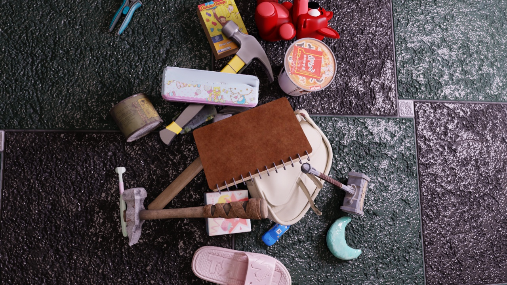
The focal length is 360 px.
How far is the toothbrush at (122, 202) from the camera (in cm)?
81.0
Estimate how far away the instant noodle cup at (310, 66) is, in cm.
87.0
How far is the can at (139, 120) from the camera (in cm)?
80.0
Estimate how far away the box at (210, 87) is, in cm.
80.3
